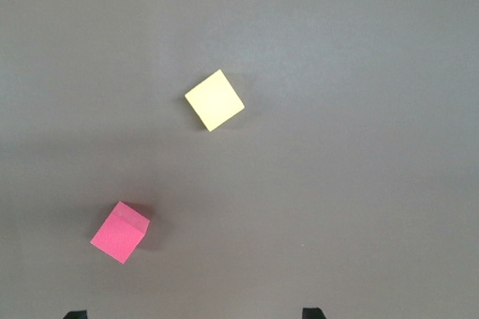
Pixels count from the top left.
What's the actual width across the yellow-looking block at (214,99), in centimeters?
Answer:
Around 6.0 centimeters.
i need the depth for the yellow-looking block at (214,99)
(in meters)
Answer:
Around 0.505 meters.
